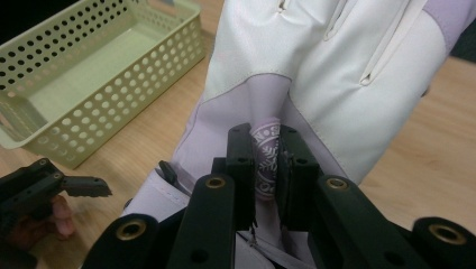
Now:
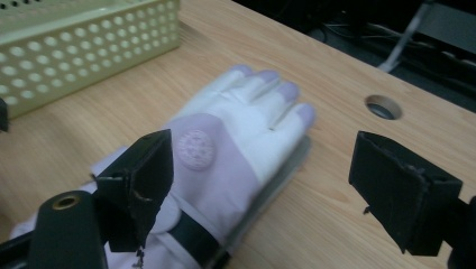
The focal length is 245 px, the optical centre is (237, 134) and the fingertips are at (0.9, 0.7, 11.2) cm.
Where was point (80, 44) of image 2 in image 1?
[129, 83]
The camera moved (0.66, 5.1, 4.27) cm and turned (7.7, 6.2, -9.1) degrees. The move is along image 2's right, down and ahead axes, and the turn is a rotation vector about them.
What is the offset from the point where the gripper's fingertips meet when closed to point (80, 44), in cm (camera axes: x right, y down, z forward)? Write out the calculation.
In image 1: (129, 83)
Lens distortion: small
Without the rotation = (129, 83) rotated by (-7.7, -6.2, 9.1) degrees = (106, 96)
Parallax in y = 96 - 44 = 52 px
Pixels from centre = 96 - 134 = -38 px
Depth = (focal length * move down - pixels from centre * move ahead) / parallax = (245 * 5.1 - (-38) * 4.27) / 52 = (1249.5 - (-162.26)) / 52 = 1411.76 / 52 = 27.1 cm
Right of the camera ≈ -17.6 cm
Down from the camera ≈ -10.1 cm
From the fingertips = (right, down, depth) - fingertips = (-17.6, -10.1, 27.1) - (0.9, 0.7, 11.2) = (-18.5, -10.8, 15.9) cm
If I closed now, would that point be between the fingertips? no
